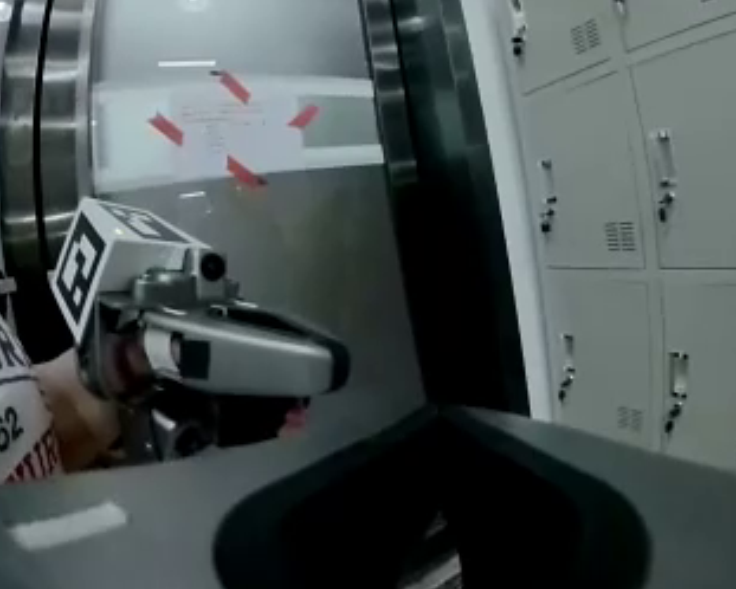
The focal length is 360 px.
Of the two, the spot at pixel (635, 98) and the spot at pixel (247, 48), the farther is the spot at pixel (247, 48).
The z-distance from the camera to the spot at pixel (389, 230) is 946 mm.
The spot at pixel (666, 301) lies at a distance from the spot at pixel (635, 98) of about 423 mm.
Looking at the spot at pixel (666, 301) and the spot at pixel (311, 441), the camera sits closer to the spot at pixel (666, 301).
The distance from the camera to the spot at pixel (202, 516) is 847 mm.
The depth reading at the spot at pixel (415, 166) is 940 mm.
